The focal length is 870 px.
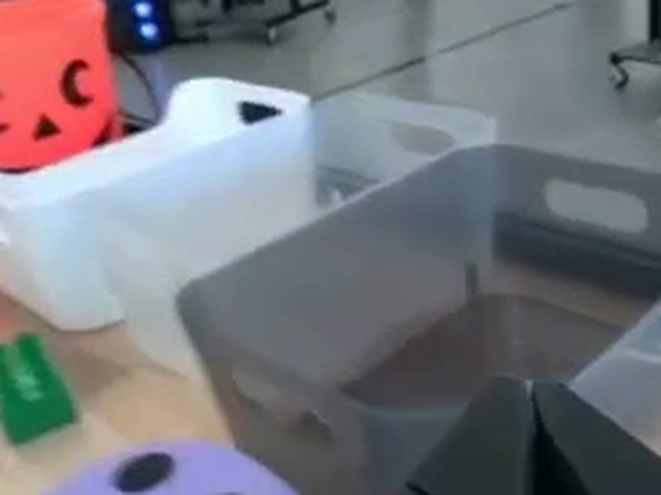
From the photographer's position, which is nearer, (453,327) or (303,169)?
(453,327)

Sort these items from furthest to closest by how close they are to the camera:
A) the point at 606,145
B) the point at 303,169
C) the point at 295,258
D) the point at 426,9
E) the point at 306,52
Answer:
1. the point at 426,9
2. the point at 306,52
3. the point at 606,145
4. the point at 303,169
5. the point at 295,258

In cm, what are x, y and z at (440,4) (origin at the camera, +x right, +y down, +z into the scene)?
(65.4, -142.1, 507.7)

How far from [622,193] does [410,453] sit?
0.684 ft

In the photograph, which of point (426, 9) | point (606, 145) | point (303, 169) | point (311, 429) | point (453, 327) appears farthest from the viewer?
point (426, 9)

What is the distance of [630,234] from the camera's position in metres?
0.41

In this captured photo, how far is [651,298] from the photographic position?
413mm

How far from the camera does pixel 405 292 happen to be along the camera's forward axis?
0.42 metres

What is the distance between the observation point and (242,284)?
35.9 centimetres

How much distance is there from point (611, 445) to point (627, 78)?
366.7 centimetres

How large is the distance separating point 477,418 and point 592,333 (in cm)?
34.1

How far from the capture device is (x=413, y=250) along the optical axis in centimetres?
42.1

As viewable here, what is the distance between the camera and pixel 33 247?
47.2 centimetres

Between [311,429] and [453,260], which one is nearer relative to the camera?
[311,429]

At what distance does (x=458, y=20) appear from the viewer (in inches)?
182.87

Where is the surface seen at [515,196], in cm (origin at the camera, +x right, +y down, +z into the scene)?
(9.6, -2.6, 44.4)

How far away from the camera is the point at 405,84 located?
152.25 inches

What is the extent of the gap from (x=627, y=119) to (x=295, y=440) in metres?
3.04

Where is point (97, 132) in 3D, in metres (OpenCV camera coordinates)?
(-0.163, -0.082, 0.653)

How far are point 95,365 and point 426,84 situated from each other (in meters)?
3.48

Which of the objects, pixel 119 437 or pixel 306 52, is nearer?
pixel 119 437

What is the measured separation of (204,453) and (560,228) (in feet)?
0.82

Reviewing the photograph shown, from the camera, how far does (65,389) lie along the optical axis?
41.9 centimetres
